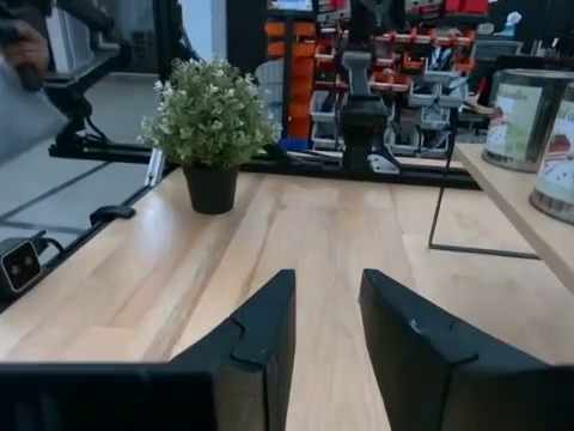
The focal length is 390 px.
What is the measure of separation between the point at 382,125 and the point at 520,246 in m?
0.31

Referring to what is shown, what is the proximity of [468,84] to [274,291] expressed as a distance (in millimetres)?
2430

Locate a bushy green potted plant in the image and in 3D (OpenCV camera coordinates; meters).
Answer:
(208, 120), at (-0.102, -0.124, 0.506)

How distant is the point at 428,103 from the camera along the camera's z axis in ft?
7.21

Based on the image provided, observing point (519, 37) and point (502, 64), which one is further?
point (519, 37)

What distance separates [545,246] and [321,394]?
0.20 metres

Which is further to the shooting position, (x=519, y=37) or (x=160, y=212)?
(x=519, y=37)

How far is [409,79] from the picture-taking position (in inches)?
86.17

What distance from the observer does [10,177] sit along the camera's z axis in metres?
3.19

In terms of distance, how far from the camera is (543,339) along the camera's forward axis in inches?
14.73

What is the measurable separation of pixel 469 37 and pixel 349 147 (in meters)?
1.79

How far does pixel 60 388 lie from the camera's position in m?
0.04

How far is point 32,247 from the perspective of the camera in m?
0.41

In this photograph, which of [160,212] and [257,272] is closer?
[257,272]

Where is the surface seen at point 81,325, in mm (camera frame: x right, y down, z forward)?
(-197, 105, 368)

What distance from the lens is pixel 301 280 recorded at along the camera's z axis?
45.1 cm

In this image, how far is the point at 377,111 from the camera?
2.310 ft

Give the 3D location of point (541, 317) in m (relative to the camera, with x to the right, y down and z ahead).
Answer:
(0.269, 0.108, 0.404)
